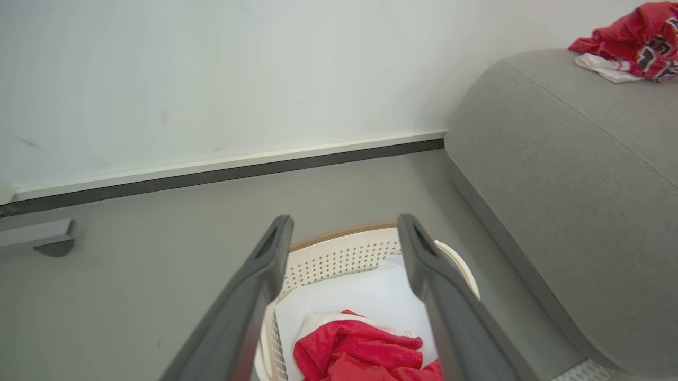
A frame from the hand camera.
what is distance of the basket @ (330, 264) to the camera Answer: 46.6 centimetres
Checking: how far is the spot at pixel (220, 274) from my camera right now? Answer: 52.4 centimetres
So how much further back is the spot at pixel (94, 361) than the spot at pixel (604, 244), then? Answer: 7.8 centimetres
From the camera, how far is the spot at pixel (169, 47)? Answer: 44.1 centimetres
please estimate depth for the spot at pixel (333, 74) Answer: 55.7 centimetres
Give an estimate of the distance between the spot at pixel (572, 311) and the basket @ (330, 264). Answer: 39.8 centimetres
